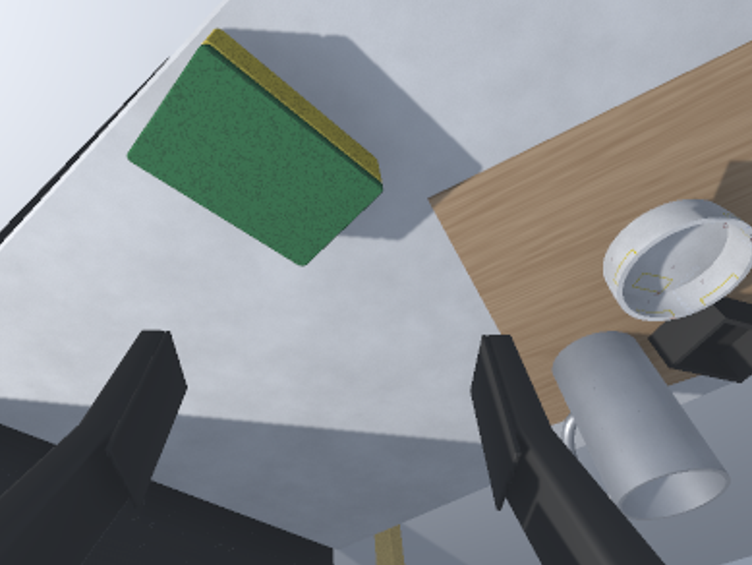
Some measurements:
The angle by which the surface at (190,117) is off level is 0°.
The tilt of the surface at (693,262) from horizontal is 0°.
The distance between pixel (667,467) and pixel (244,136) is 31.0 centimeters.
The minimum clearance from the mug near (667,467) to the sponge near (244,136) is 22.7 centimeters.
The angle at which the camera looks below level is 48°.
